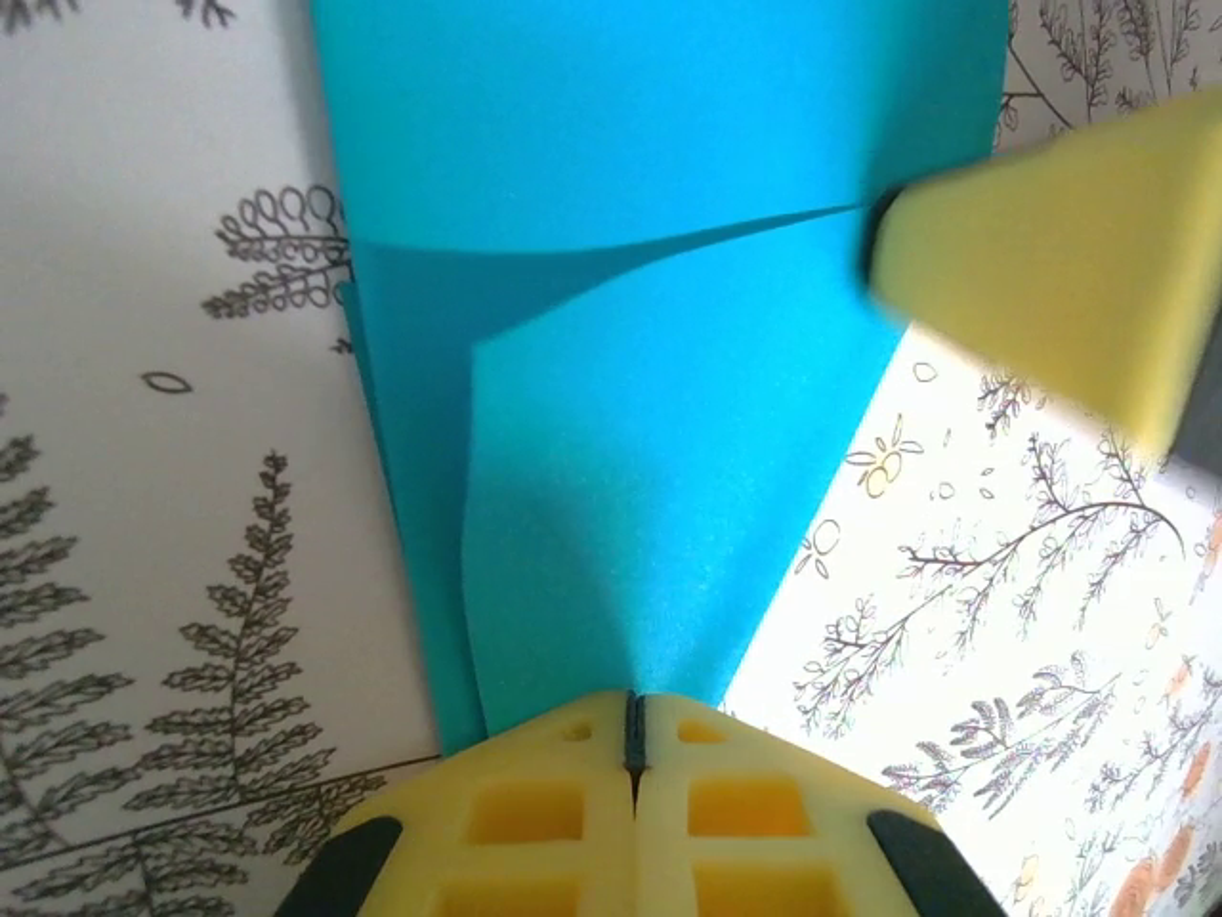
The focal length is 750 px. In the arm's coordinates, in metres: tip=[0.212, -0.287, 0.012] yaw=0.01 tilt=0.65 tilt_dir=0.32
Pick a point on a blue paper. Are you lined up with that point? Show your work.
Blue paper: pixel (617, 405)
Where the gripper would land, going straight down: (623, 725)
Offset right in the picture ≈ -0.001 m
Offset up in the picture ≈ 0.042 m
Picture right, in the arm's axes = (cos(yaw), sin(yaw)) = (cos(0.01), sin(0.01)) = (1.000, 0.010)
Picture up, in the arm's axes = (-sin(yaw), cos(yaw)) = (-0.010, 1.000)
Move = offset right · picture right + offset up · picture up = -0.001 · (1.000, 0.010) + 0.042 · (-0.010, 1.000) = (-0.001, 0.042) m
Goal = tip + move = (0.212, -0.287) + (-0.001, 0.042) = (0.211, -0.245) m
Length of the move = √((-0.001)² + 0.042²) = 0.042 m
Lined up (within 0.02 m)? 0.042 ≥ 0.02, so no
